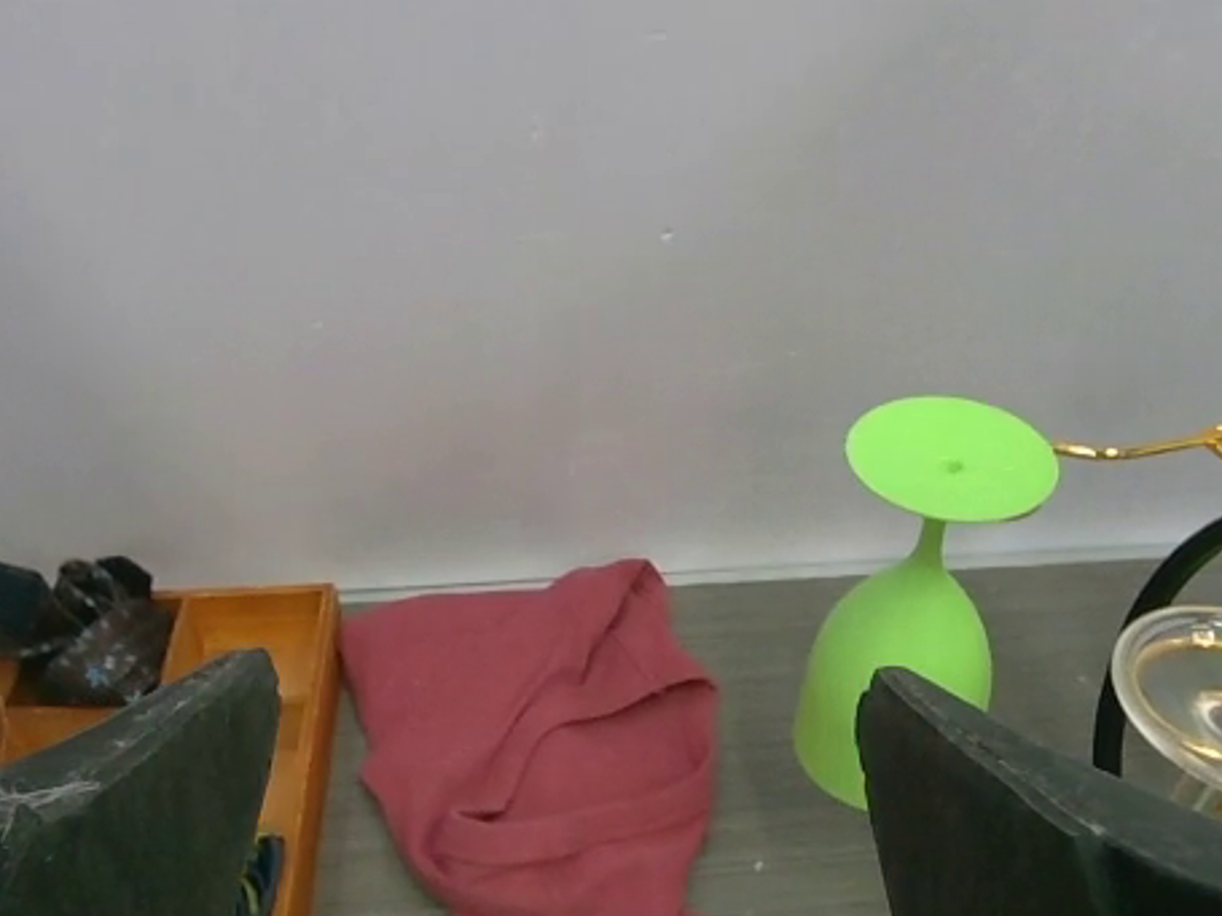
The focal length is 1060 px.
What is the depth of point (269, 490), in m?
0.653
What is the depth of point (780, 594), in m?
0.693
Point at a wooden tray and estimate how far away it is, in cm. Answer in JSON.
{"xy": [286, 621], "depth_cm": 64.0}
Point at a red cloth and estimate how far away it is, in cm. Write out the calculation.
Position in the image: (541, 723)
Edge pixels: (399, 840), (714, 785)
Size in the image = sqrt((714 - 399)^2 + (840 - 785)^2) = 320 px
Real size: about 16.4 cm
Depth = focal length * real size / size in the image = 1060 * 16.4 / 320 = 54.3 cm
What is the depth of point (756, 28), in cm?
49.7
